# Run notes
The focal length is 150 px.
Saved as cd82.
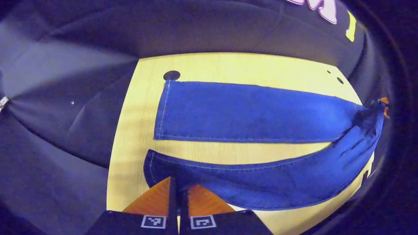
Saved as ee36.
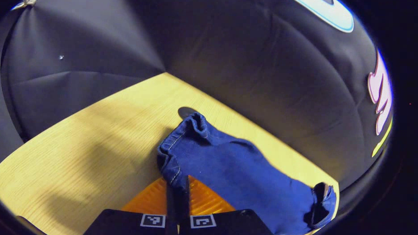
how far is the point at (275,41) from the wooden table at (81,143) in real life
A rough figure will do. 15 inches
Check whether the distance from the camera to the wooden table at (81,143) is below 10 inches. yep
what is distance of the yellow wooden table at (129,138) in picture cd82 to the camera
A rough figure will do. 10 inches
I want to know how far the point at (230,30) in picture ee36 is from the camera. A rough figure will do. 9 inches
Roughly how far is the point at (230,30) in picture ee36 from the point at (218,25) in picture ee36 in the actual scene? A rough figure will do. 1 inch
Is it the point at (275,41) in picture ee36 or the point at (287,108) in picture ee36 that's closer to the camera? the point at (275,41) in picture ee36
